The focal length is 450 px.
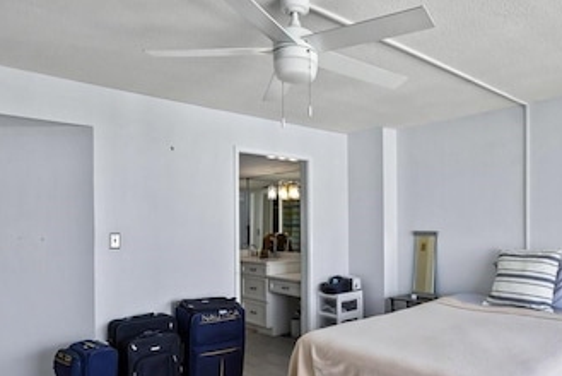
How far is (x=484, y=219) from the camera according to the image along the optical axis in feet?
13.1

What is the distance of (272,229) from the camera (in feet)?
23.0

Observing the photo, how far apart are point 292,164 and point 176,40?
3.15 m

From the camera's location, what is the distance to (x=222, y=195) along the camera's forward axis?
14.1 ft

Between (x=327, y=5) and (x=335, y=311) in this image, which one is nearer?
(x=327, y=5)

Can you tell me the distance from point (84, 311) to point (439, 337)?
105 inches

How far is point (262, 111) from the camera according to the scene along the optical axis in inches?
171

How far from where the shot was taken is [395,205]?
4.91 meters

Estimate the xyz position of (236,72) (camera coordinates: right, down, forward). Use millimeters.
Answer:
(-258, -767, 3241)

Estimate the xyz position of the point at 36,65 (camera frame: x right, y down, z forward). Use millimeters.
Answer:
(-1525, -766, 3357)

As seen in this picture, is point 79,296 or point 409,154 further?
point 409,154

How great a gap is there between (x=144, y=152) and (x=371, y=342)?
2.45 m

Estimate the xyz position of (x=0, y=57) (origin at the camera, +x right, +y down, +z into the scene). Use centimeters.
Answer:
(-166, -78, 322)

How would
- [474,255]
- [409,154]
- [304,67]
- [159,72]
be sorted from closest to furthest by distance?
[304,67]
[159,72]
[474,255]
[409,154]

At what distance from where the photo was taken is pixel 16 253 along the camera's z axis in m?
3.77

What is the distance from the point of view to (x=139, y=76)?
346 cm

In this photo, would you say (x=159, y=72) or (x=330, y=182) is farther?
(x=330, y=182)

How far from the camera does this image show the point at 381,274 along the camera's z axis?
4776mm

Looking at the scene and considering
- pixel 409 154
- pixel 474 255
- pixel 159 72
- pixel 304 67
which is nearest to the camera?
pixel 304 67

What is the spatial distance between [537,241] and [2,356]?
4354 mm

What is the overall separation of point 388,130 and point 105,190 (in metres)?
2.83

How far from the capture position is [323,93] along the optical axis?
3623 millimetres

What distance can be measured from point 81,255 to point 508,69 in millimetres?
3406
